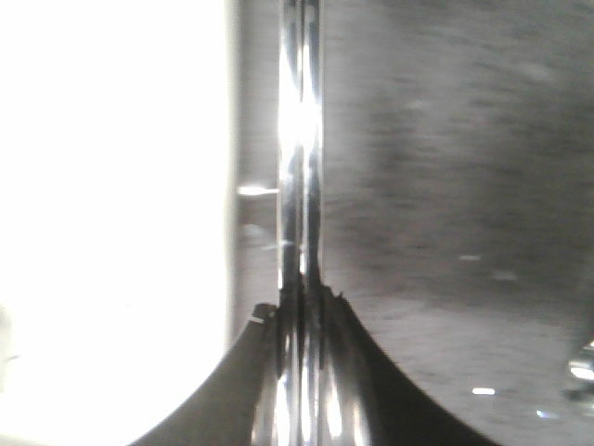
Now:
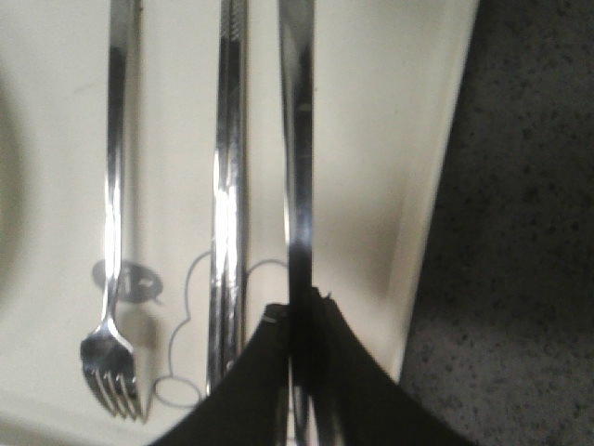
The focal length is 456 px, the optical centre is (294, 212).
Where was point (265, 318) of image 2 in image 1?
on the gripper
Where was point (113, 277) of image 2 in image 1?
out of view
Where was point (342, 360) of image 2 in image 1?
on the gripper
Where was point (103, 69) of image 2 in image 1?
out of view
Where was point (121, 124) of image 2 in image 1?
out of view
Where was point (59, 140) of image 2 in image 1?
out of view
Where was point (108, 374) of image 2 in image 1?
out of view
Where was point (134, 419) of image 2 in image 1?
out of view
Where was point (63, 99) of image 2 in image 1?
out of view
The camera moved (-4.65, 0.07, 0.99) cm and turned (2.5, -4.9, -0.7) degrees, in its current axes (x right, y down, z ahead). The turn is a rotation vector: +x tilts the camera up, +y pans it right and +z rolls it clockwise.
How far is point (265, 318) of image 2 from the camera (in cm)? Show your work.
In image 1: it moves with the camera, so can't triangulate
Estimated depth ~ 10.5 cm
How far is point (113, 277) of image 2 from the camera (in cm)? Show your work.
In image 1: out of view, so can't triangulate
Estimated depth ~ 19.0 cm
